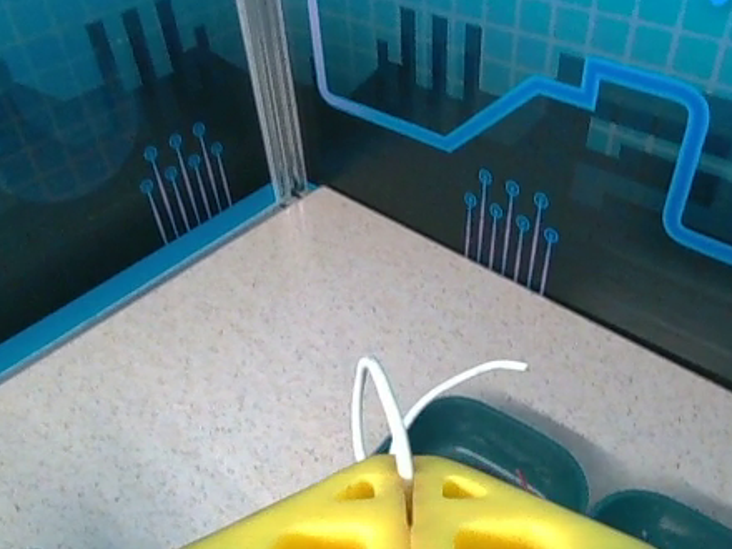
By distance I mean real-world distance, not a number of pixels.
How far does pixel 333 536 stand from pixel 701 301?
638 millimetres

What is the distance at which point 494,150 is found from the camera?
2.304 feet

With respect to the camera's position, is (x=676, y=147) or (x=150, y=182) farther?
(x=150, y=182)

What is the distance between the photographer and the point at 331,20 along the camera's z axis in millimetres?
777

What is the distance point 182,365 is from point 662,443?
1.630 feet

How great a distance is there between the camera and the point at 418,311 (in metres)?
0.76

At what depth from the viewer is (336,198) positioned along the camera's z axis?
0.94 meters

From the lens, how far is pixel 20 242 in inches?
29.40

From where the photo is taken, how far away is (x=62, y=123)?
719 millimetres

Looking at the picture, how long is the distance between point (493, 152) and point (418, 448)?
326 millimetres

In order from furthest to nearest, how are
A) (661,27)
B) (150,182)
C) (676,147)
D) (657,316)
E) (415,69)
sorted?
1. (150,182)
2. (415,69)
3. (657,316)
4. (676,147)
5. (661,27)

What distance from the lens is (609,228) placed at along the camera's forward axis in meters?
0.65

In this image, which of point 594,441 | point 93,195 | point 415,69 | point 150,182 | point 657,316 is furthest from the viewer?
point 150,182

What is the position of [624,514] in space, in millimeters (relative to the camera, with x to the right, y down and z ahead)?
(204, 189, 507)

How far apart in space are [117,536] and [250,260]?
1.207ft

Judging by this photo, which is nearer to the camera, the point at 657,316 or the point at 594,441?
the point at 594,441

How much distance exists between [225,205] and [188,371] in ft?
1.01

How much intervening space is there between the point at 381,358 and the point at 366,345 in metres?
0.03

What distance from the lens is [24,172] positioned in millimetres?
712

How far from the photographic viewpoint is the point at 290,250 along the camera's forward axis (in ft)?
2.81

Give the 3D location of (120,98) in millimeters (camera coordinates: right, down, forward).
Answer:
(-282, -203, 756)

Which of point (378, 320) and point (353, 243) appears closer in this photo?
point (378, 320)

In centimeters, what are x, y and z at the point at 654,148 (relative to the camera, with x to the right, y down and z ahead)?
(26.1, -11.4, 57.1)
